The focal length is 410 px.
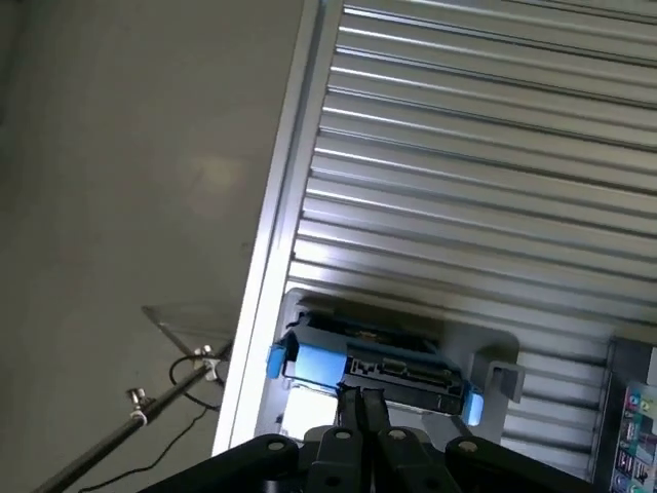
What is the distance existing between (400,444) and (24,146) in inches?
62.91

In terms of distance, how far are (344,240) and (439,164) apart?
0.11 metres

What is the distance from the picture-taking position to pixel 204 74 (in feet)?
4.18

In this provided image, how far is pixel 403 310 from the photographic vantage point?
1.222ft

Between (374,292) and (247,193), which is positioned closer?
(374,292)

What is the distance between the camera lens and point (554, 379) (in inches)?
14.39

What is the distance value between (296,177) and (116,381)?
3.822 ft

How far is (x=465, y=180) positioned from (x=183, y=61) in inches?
47.52

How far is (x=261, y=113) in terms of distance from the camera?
49.34 inches

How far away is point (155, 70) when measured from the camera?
1284 millimetres

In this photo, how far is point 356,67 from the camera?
384mm

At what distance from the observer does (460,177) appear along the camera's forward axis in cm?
37.6

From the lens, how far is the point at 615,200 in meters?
0.37

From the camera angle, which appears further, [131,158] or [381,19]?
[131,158]

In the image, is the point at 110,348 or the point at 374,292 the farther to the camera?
the point at 110,348

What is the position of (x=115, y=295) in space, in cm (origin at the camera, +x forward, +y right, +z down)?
(125.2, -66.2, 13.8)

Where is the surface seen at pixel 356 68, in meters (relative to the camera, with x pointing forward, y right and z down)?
(0.384, 0.028, -0.175)

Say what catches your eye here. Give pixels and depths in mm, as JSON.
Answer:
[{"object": "disk", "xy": [375, 368], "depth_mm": 218}, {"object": "thin metal rod", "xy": [134, 421], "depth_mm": 533}]
